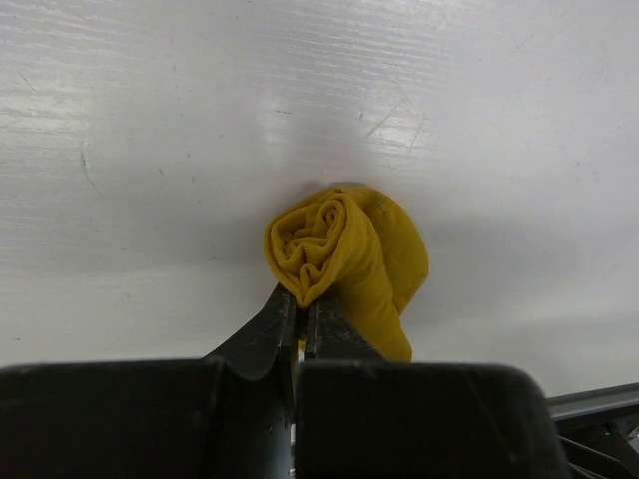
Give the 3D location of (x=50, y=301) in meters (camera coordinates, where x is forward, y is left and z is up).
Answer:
(0.146, 0.103, -0.021)

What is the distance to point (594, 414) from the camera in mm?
373

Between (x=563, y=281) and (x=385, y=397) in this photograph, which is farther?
(x=563, y=281)

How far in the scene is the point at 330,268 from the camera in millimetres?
129

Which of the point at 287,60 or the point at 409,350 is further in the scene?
the point at 409,350

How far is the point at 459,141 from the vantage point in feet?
0.507

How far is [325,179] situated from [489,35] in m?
0.075

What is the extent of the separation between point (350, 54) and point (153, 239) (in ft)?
0.310

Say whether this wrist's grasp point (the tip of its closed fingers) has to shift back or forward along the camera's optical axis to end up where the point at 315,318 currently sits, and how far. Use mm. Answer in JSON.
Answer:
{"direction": "back", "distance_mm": 48}

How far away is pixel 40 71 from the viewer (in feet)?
0.343

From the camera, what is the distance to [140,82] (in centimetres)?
11.3

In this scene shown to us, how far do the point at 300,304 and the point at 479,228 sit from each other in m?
0.111

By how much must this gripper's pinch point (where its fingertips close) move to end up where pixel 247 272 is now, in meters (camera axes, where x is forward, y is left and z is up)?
(0.014, 0.026, 0.005)

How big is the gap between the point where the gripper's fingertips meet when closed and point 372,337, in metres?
0.036

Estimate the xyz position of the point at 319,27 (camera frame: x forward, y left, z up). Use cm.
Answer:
(11.7, 0.1, 6.6)

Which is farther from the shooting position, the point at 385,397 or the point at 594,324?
the point at 594,324

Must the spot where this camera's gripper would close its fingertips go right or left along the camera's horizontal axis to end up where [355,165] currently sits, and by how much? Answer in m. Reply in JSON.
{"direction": "right", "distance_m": 0.019}

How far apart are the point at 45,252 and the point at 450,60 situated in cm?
15.6

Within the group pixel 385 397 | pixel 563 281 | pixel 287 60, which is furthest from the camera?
pixel 563 281

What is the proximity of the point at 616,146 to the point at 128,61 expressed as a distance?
0.204 metres

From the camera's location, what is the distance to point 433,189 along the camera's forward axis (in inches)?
6.49

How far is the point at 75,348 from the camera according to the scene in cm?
16.2

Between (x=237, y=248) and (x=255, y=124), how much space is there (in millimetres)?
51

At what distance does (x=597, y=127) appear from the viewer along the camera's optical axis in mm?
170

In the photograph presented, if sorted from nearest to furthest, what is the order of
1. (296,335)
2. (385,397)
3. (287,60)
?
(385,397)
(296,335)
(287,60)

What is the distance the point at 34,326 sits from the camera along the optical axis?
0.495ft

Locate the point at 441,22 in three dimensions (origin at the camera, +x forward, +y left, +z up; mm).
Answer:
(126, -39, 73)
